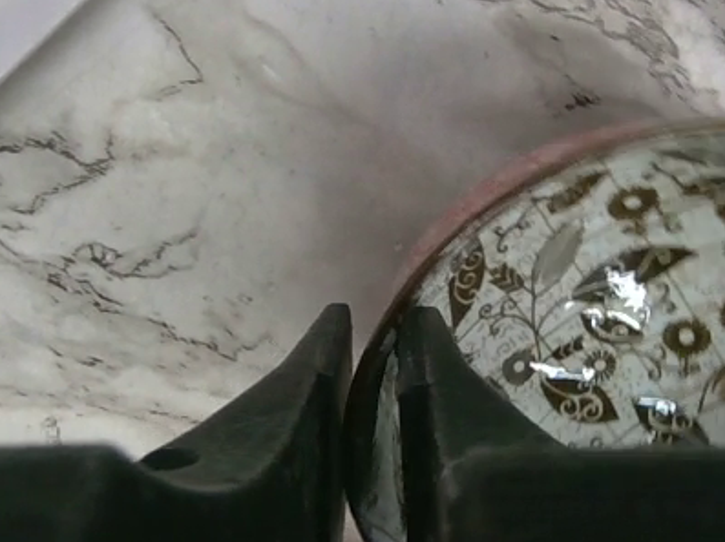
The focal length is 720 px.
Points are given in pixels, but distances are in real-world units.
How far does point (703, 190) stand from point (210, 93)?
11.4cm

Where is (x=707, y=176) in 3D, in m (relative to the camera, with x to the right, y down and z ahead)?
(0.080, -0.022, 0.160)

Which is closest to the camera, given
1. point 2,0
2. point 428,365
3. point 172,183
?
point 428,365

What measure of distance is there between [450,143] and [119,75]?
0.232ft

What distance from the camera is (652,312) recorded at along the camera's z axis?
17.7 centimetres

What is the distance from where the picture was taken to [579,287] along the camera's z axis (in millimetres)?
176

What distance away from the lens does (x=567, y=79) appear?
0.154m

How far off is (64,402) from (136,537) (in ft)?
0.513

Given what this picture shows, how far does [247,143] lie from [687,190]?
102 mm

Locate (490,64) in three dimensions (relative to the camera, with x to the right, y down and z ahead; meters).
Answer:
(0.028, -0.044, 0.151)

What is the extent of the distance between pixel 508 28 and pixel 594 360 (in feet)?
0.279

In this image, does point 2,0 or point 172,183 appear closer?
point 2,0

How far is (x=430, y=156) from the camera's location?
16.0 centimetres

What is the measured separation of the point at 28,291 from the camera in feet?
0.552

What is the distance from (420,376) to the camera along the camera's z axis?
10.3cm

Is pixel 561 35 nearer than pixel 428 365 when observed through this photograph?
No

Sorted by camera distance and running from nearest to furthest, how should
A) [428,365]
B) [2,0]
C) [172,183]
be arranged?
[428,365] → [2,0] → [172,183]

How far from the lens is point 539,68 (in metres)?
0.152

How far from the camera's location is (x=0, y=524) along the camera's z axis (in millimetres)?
34

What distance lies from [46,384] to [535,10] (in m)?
0.144

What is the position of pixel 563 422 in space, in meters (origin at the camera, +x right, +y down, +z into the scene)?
(0.050, 0.038, 0.179)

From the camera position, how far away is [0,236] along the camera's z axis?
162 millimetres

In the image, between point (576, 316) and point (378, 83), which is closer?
point (378, 83)
